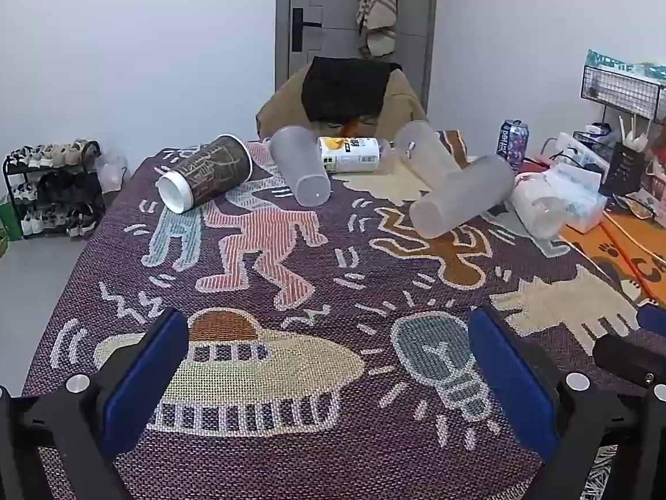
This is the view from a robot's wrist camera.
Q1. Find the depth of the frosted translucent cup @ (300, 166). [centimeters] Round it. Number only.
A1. 53

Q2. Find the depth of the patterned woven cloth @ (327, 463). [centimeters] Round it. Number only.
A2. 19

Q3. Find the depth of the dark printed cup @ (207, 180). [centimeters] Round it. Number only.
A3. 49

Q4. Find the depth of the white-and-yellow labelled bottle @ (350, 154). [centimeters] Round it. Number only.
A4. 61

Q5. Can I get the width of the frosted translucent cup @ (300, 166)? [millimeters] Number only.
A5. 70

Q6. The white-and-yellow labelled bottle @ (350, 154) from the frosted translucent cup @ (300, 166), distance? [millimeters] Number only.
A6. 120

